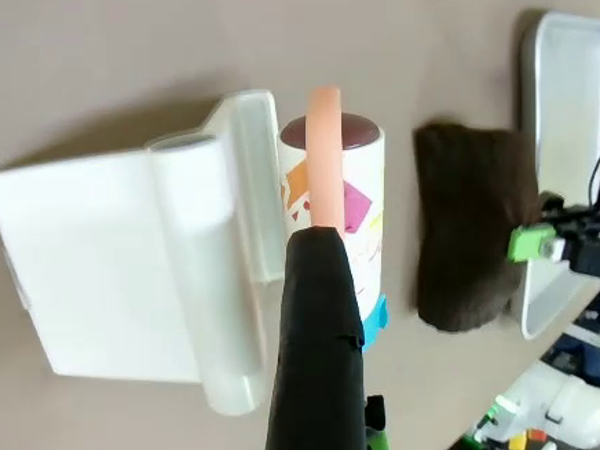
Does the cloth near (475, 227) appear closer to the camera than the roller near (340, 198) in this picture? no
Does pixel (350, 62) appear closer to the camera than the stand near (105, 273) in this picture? no
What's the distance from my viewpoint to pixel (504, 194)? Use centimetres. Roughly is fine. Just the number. 33
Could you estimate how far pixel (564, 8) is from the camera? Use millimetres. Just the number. 474
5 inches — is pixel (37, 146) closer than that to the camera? no
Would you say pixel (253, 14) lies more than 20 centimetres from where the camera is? yes
